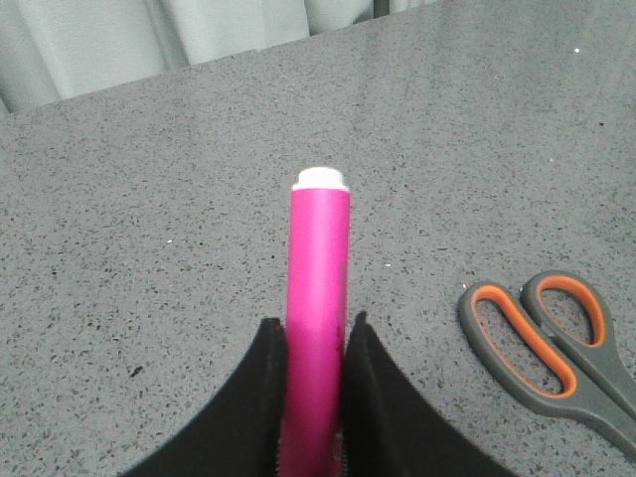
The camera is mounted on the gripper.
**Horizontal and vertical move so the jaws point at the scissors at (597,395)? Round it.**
5 inches right; 3 inches down.

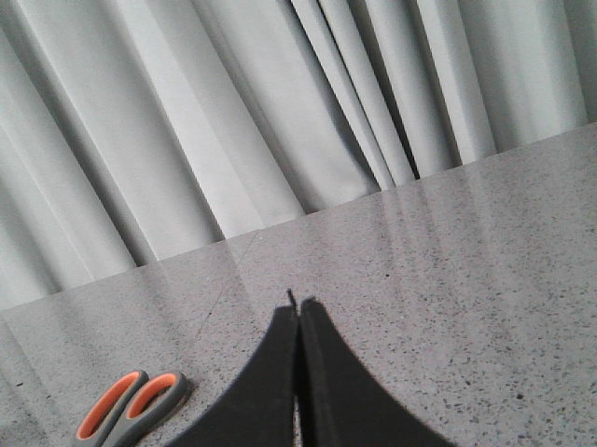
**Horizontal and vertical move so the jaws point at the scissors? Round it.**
5 inches left; 7 inches down.

